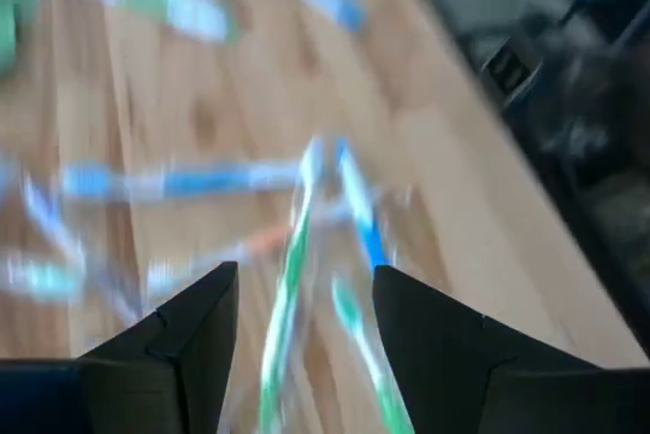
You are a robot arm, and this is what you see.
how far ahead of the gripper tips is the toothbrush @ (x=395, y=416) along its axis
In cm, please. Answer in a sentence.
That'd be 7.3 cm.
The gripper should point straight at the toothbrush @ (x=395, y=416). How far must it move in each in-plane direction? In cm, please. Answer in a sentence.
Adjust 6.1 cm right and 12.5 cm down.
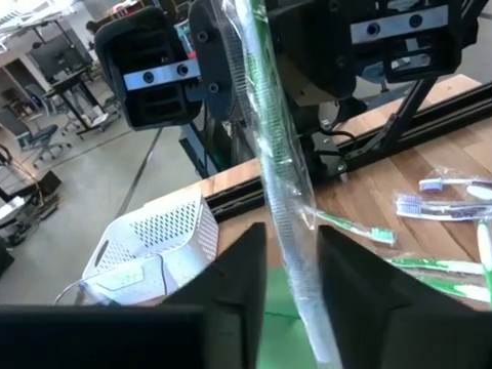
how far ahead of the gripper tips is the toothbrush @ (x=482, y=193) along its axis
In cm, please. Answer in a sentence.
That'd be 27.6 cm.
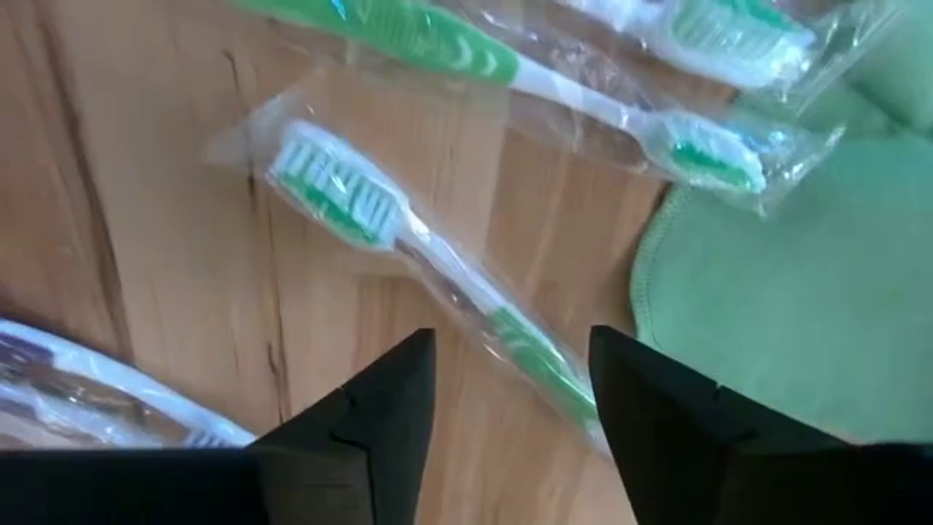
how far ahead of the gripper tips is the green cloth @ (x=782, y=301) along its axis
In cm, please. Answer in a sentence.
That'd be 2.3 cm.
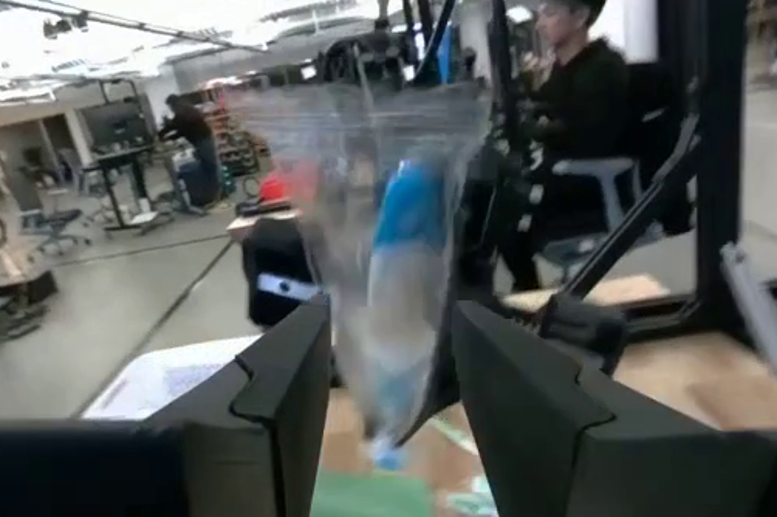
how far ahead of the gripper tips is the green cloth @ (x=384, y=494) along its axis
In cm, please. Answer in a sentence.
That'd be 27.0 cm.
